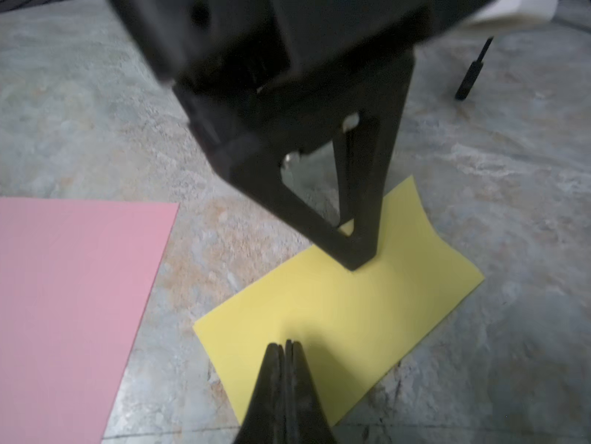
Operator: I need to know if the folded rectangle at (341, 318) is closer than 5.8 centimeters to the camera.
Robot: No
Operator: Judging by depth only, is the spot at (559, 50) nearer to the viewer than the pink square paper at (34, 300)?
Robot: No
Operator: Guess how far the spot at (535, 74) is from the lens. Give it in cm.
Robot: Depth: 21 centimeters.
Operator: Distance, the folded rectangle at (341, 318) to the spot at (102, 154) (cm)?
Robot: Somewhere around 19 centimeters.
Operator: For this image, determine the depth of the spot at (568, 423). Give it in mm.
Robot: Looks like 95 millimeters.
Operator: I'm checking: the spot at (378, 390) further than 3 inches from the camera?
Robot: Yes
